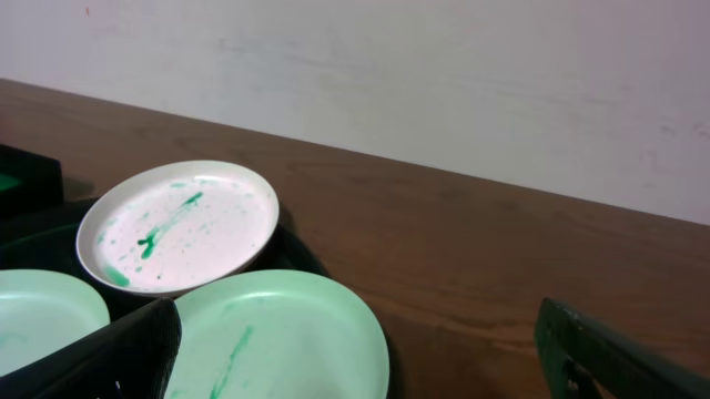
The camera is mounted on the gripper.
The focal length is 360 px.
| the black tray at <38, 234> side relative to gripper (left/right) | left |
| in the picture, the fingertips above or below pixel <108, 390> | above |
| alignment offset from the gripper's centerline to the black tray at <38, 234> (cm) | left: 31.1 / down: 10.8 |
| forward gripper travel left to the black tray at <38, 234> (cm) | 23.1 |
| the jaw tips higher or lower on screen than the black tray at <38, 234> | lower |
